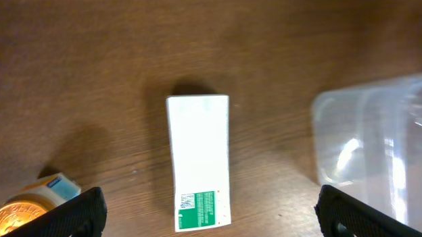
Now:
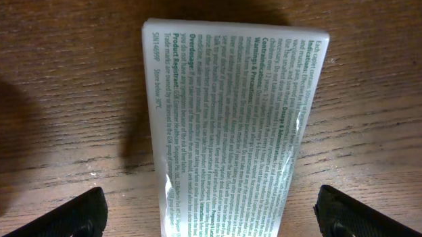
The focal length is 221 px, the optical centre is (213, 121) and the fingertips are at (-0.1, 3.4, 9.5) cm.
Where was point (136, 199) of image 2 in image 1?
[156, 186]
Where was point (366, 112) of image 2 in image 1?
[258, 125]
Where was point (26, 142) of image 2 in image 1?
[103, 156]
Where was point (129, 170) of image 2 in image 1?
[152, 167]
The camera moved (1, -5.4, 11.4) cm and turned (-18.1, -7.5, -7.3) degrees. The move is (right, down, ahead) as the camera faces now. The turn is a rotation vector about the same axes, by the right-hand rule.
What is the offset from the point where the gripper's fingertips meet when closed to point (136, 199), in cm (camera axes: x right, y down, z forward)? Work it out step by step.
Match in image 1: (156, 186)
Lens distortion: small
With the camera's turn undone = (156, 186) rotated by (18.1, 7.5, 7.3) degrees = (185, 108)
Disparity in y = 108 - 199 = -91 px
Pixels from centre = 108 - 121 = -13 px
Depth = (focal length * move down - pixels from centre * move ahead) / disparity = (221 * (-5.4) - (-13) * 11.4) / (-91) = (-1193.4 - (-148.2)) / (-91) = -1045.2 / (-91) = 11.5 cm
Right of the camera = (x - centre x) * depth / focal length = (136 - 213) * 11.5 / 221 = -4.0 cm
Down from the camera = (y - centre y) * depth / focal length = (199 - 121) * 11.5 / 221 = 4.1 cm
Offset = (right, down, depth) - fingertips = (-4.0, 4.1, 11.5) - (-0.1, 3.4, 9.5) = (-3.9, 0.7, 2.0) cm
Between the fingers? maybe
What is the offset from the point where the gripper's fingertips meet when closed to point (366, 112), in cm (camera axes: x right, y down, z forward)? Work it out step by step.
Match in image 1: (258, 125)
Lens distortion: small
With the camera's turn undone = (258, 125) rotated by (18.1, 7.5, 7.3) degrees = (296, 60)
Disparity in x = 296 - 366 = -70 px
Pixels from centre = 296 - 213 = 83 px
Depth = (focal length * move right - pixels from centre * move ahead) / disparity = (221 * 1 - 83 * 11.4) / (-70) = (221 - 946.2) / (-70) = -725.2 / (-70) = 10.4 cm
Right of the camera = (x - centre x) * depth / focal length = (366 - 213) * 10.4 / 221 = 7.2 cm
Down from the camera = (y - centre y) * depth / focal length = (112 - 121) * 10.4 / 221 = -0.4 cm
Offset = (right, down, depth) - fingertips = (7.2, -0.4, 10.4) - (-0.1, 3.4, 9.5) = (7.3, -3.8, 0.9) cm
Between the fingers? no
